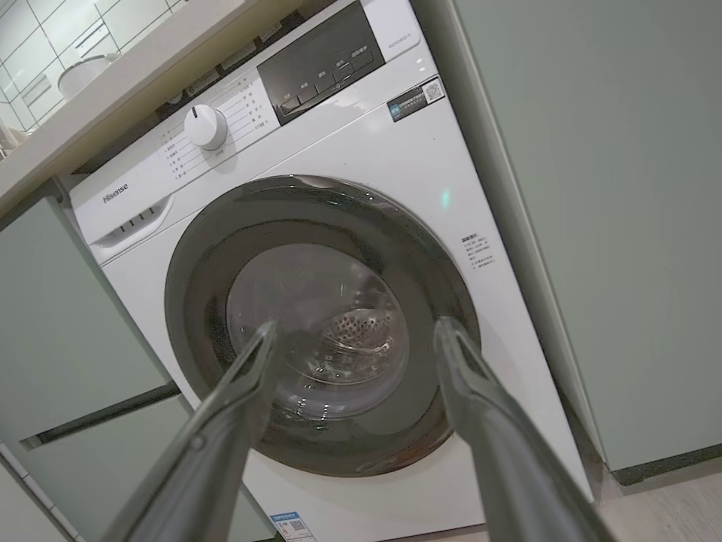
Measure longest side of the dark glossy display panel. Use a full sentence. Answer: The longest side of the dark glossy display panel is approximately 6.1 inches.
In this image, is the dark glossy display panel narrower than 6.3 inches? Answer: yes
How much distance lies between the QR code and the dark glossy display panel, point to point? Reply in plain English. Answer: Straight-line distance, the QR code to the dark glossy display panel: 5.9 inches.
